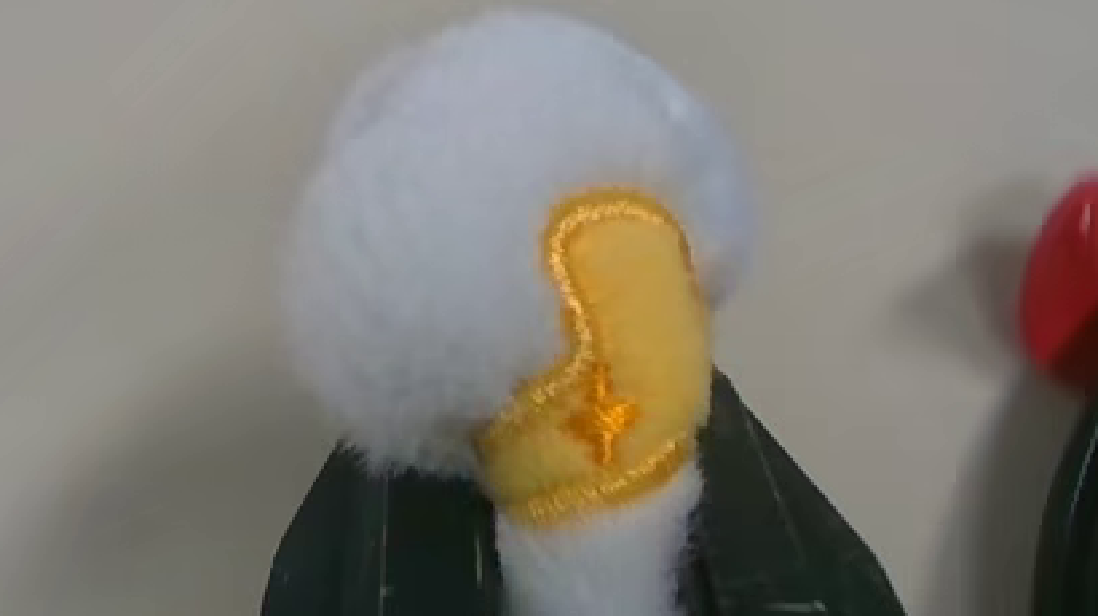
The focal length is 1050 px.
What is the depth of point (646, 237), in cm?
6.7
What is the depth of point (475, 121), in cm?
7.0
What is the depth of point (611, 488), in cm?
6.5
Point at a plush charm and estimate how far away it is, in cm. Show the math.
Location: (523, 228)
Edges: (327, 409), (691, 452)
Size in the image = sqrt((691 - 327)^2 + (452 - 409)^2) = 367 px
Real size ≈ 2.4 cm
Depth = focal length * real size / size in the image = 1050 * 2.4 / 367 = 6.9 cm
